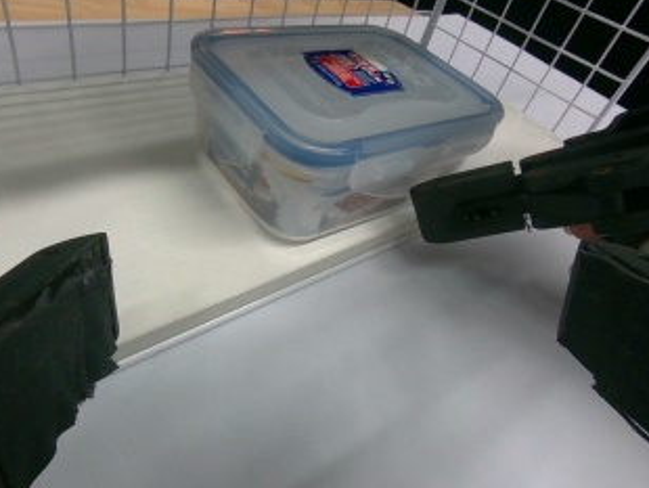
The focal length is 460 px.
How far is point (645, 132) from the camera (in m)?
0.164
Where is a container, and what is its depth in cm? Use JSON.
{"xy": [344, 101], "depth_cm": 17.8}
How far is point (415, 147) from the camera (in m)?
0.175
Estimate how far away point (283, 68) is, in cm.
18.5
